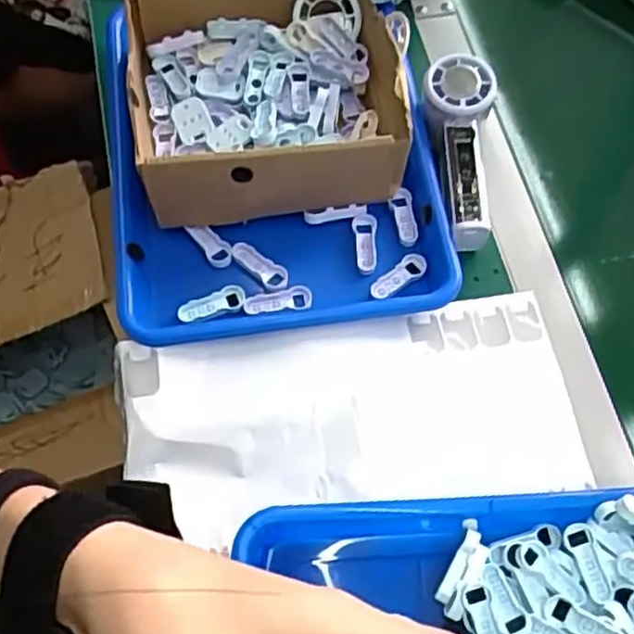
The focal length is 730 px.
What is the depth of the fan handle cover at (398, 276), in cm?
56.8
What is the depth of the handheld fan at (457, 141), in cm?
58.5
